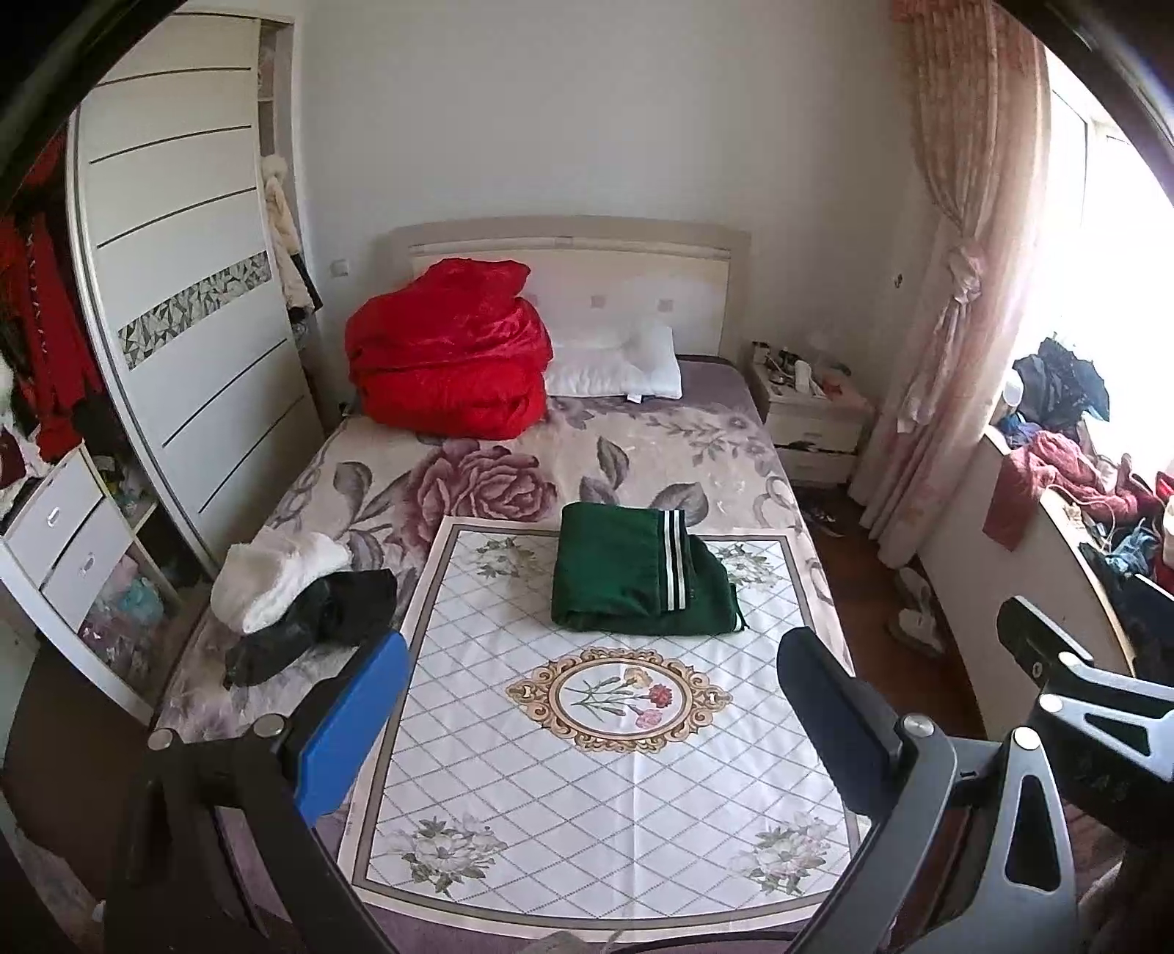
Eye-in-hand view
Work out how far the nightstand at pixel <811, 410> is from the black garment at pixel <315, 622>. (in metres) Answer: 1.756 m.
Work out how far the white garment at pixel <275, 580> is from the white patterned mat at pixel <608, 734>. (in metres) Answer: 0.693 m.
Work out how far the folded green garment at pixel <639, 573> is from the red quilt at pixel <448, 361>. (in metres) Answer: 0.803 m.
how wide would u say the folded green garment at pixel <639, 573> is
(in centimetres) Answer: 35.6 cm.
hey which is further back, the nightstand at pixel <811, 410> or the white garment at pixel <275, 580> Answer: The nightstand.
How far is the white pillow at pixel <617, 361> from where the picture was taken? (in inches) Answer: 59.8 in.
